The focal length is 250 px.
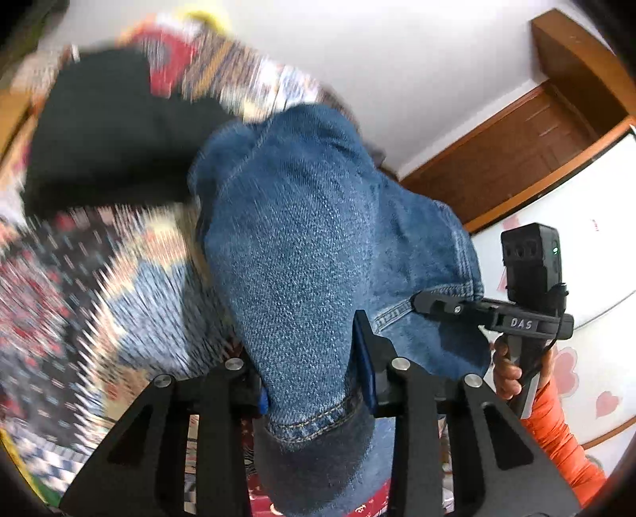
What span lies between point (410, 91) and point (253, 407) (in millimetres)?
1894

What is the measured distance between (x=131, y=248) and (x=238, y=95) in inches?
14.94

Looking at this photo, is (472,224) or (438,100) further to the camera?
(438,100)

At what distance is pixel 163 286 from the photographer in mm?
204

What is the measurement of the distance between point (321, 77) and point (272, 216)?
59.56 inches

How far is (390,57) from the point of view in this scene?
1.07m

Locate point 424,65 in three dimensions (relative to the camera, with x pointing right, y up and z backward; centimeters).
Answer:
(70.2, 126.1, -112.1)

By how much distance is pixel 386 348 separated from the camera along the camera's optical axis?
0.09 meters

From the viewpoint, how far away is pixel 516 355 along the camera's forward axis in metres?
0.15

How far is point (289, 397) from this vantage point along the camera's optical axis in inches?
3.13

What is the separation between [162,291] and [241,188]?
165mm

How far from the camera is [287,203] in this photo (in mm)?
98

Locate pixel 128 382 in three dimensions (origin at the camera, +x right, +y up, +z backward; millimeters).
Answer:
(-168, -111, -146)

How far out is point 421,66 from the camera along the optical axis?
3.718 feet

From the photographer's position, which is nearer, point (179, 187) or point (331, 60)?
point (179, 187)

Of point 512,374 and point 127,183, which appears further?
point 127,183

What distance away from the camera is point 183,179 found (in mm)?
237

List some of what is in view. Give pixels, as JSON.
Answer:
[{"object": "brown wooden door", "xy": [528, 143]}, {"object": "patterned bedspread", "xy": [99, 278]}, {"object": "black garment", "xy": [103, 131]}]
